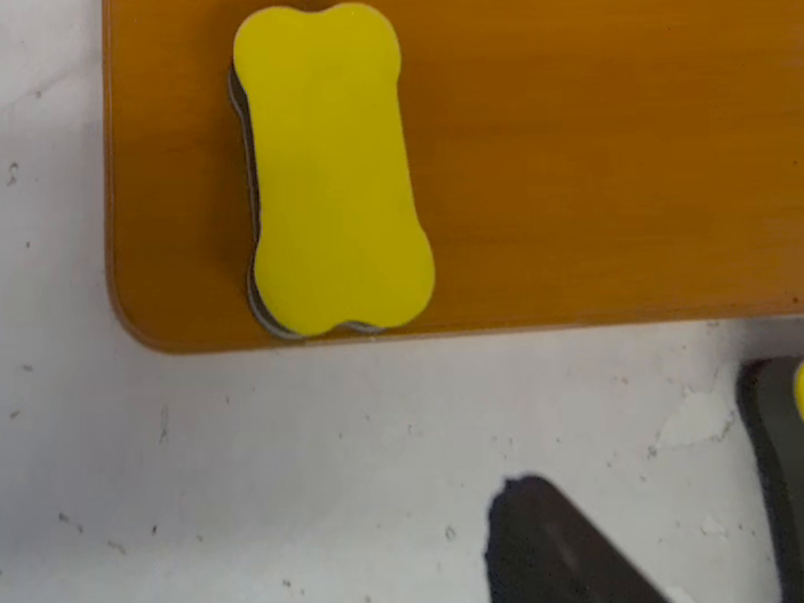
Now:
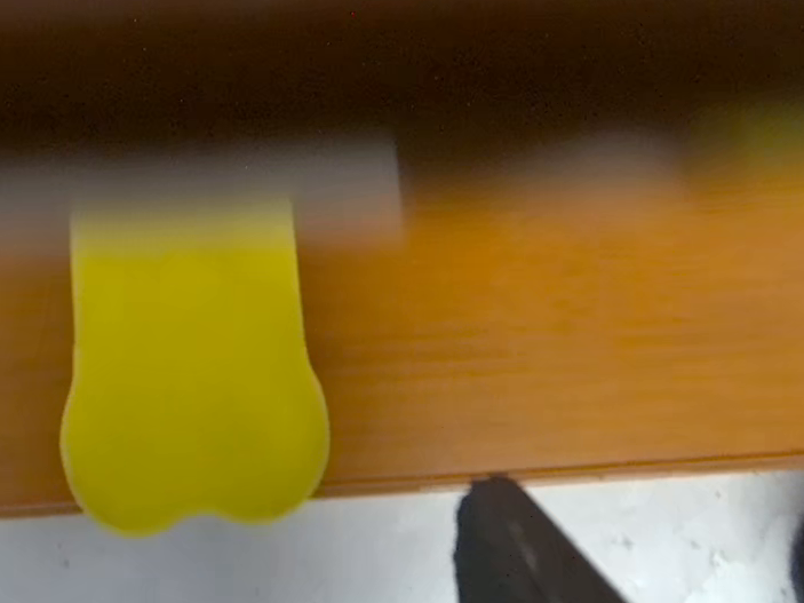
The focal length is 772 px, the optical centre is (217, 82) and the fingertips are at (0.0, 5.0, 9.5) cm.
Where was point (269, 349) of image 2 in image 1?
[390, 214]
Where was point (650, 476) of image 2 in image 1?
[637, 325]
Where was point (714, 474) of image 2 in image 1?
[679, 322]
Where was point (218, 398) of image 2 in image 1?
[357, 251]
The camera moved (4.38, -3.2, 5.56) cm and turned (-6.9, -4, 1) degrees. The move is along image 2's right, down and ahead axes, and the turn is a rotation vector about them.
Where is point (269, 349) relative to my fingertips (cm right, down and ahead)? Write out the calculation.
Match in image 1: (390, 214)
Lens distortion: small
Without the rotation = (390, 214) rotated by (6.9, 4, -1) degrees = (446, 118)
Parallax in y = 118 - 349 = -231 px
Pixels from centre = 118 - 82 = 36 px
Depth = (focal length · move down - pixels from centre · move ahead) / parallax = (772 · (-3.2) - 36 · 5.56) / (-231) = (-2470.4 - 200.16) / (-231) = -2670.56 / (-231) = 11.6 cm
Right of the camera ≈ 0.8 cm
Down from the camera ≈ 3.8 cm
From the fingertips = (right, down, depth) - fingertips = (0.8, 3.8, 11.6) - (0.0, 5.0, 9.5) = (0.8, -1.2, 2.1) cm
Between the fingers? no
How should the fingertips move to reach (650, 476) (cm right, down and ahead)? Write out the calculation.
Match in image 1: (637, 325)
Lens distortion: small
Without the rotation = (637, 325) rotated by (6.9, 4, -1) degrees = (699, 226)
Parallax in y = 226 - 476 = -250 px
Pixels from centre = 226 - 82 = 144 px
Depth = (focal length · move down - pixels from centre · move ahead) / parallax = (772 · (-3.2) - 144 · 5.56) / (-250) = (-2470.4 - 800.64) / (-250) = -3271.04 / (-250) = 13.1 cm
Right of the camera ≈ 7.4 cm
Down from the camera ≈ 6.3 cm
From the fingertips = (right, down, depth) - fingertips = (7.4, 6.3, 13.1) - (0.0, 5.0, 9.5) = (7.4, 1.3, 3.6) cm
Between the fingers? no
